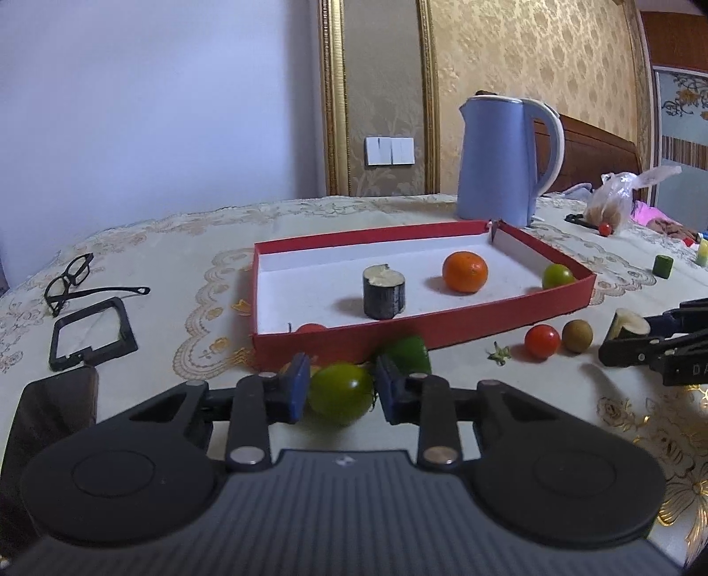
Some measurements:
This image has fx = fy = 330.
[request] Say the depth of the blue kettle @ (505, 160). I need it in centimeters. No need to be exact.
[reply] 48 centimeters
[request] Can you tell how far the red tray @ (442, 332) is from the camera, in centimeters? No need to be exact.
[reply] 22 centimeters
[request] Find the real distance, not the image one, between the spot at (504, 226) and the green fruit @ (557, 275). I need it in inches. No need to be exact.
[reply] 6 inches
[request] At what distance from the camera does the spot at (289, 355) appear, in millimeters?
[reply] 201 millimeters
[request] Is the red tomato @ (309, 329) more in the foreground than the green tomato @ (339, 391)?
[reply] no
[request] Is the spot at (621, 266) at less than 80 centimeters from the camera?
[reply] yes
